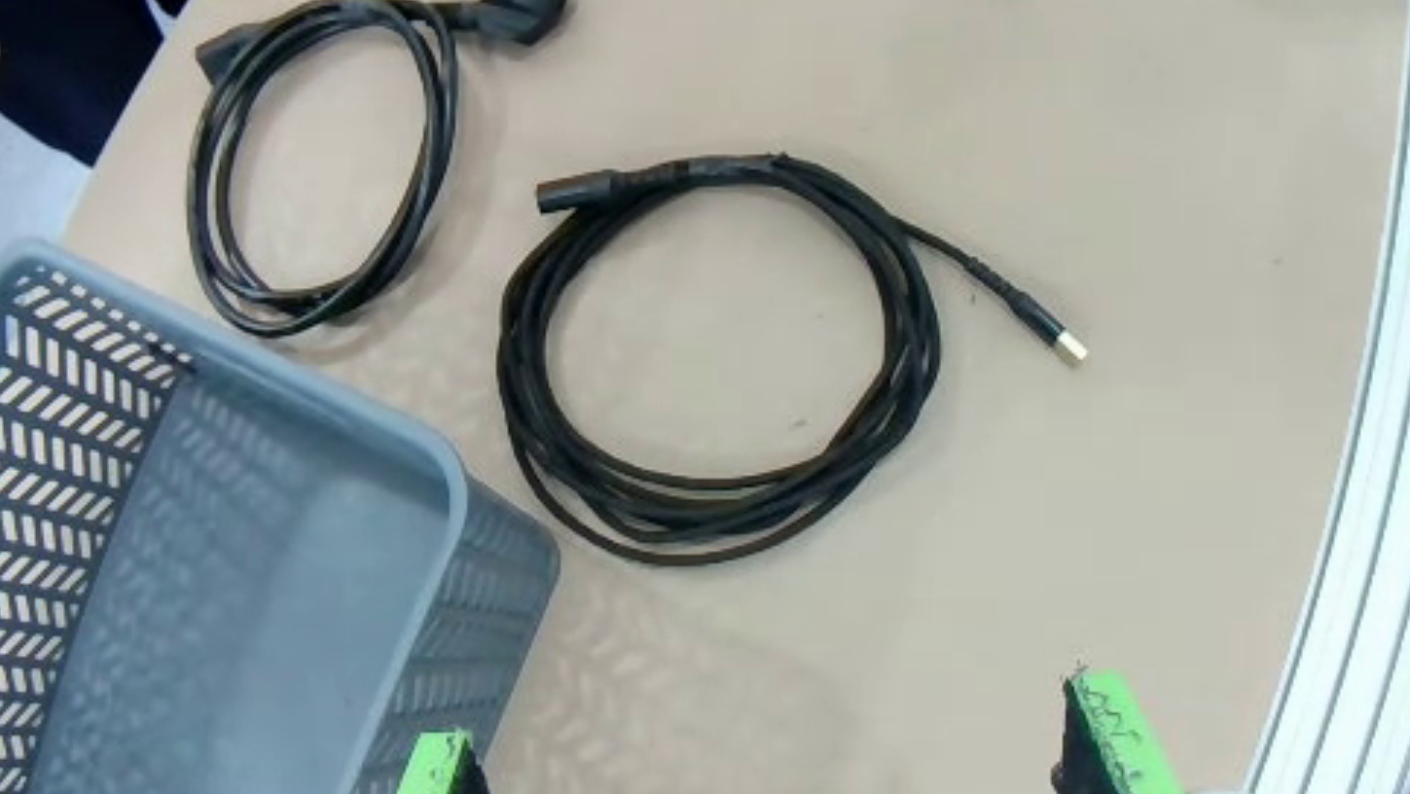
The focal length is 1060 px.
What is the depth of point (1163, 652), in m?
0.367
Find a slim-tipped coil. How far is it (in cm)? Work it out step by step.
Location: (512, 357)
Endpoints: (514, 455), (897, 220)
Span in the image = sqrt((897 - 514)^2 + (455 - 220)^2) = 449 px
True span: about 17.3 cm
Distance from the camera = focal length * true span / span in the image = 1060 * 17.3 / 449 = 40.8 cm
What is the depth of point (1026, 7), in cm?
43.3
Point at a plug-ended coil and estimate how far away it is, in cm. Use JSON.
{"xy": [199, 185], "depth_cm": 43.2}
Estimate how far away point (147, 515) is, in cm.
41.3
